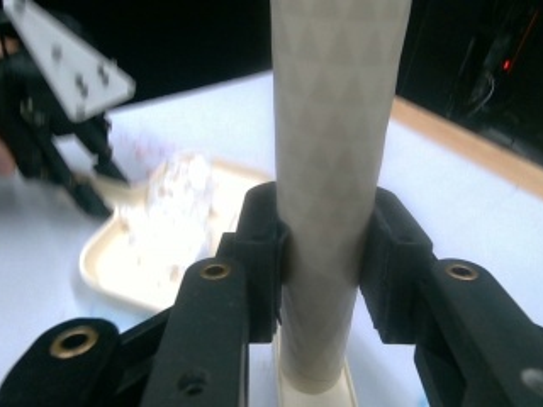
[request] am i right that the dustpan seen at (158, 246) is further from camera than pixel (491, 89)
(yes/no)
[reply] no
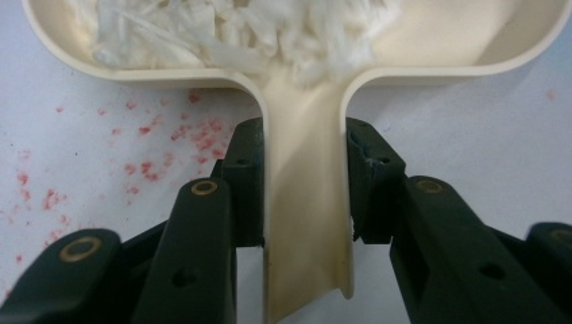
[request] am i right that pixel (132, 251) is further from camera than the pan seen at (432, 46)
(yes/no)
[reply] no
